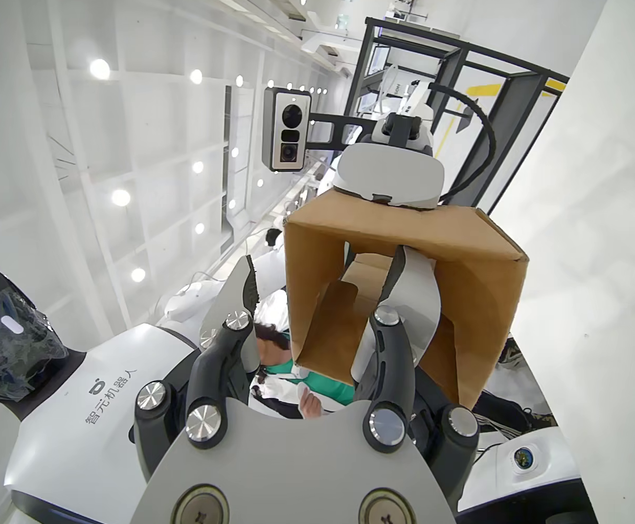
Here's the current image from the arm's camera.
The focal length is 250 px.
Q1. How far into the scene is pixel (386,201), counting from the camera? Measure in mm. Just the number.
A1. 140

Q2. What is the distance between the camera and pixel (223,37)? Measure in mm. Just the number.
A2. 3568

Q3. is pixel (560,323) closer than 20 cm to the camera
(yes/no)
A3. No

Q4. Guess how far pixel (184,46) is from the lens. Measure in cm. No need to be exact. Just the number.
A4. 306

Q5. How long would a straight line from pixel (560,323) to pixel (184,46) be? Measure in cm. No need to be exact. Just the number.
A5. 454

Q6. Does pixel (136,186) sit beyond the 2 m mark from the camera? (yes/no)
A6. Yes

